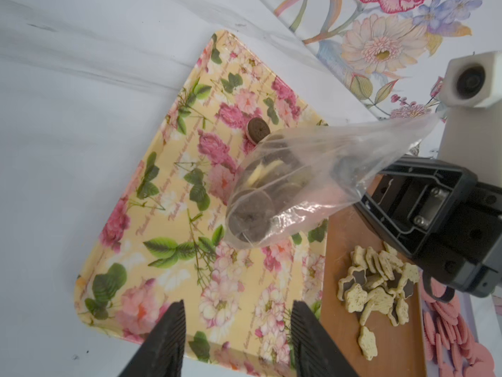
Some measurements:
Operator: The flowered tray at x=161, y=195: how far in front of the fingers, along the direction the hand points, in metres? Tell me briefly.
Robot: Roughly 0.106 m ahead of the tips.
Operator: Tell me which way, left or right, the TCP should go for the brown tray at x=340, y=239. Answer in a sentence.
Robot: That's right.
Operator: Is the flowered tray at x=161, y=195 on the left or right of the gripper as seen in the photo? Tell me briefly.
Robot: Should be left.
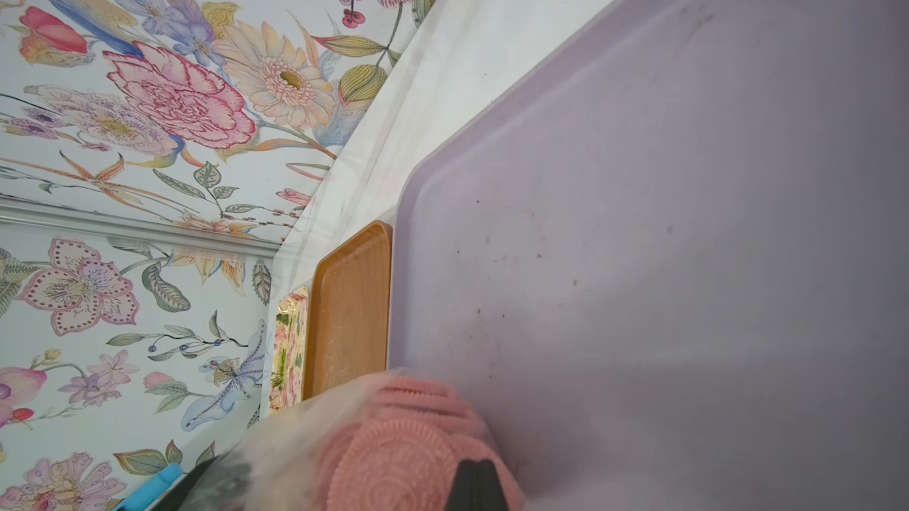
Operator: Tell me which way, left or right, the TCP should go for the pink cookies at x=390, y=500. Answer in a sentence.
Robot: That's left.
